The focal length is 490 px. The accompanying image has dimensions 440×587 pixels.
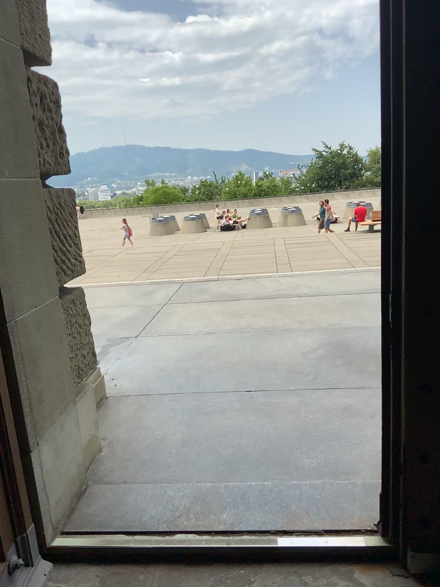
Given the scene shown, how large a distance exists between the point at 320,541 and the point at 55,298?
149 cm

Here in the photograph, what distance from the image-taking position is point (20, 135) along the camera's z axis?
6.20 ft

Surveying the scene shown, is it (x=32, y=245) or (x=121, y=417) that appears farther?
(x=121, y=417)

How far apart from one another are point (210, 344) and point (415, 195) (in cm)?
314

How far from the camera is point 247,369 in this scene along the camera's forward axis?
3.75 metres

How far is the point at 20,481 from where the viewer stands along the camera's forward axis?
5.73 ft

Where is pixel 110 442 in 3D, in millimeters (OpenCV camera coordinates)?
(-624, 848, 2748)

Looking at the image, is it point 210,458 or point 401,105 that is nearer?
point 401,105

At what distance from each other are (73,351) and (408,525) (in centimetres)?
163

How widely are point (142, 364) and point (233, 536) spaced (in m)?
2.17

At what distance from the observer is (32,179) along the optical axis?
198 centimetres

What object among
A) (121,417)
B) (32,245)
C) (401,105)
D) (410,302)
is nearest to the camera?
(401,105)

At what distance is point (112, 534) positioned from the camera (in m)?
2.01

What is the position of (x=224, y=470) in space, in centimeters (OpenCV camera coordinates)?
(2, 89, 243)

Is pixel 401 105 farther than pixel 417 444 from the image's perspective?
No

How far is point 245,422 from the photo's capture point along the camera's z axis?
2.90m

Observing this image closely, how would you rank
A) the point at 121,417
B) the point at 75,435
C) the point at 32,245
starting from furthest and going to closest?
the point at 121,417, the point at 75,435, the point at 32,245

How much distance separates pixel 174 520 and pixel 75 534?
0.41 metres

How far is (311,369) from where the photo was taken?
3637 mm

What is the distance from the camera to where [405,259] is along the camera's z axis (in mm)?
1517

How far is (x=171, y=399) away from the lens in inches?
130

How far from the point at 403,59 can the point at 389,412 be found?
3.69 feet

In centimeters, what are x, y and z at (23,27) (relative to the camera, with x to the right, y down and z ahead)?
(-82, -110, 203)
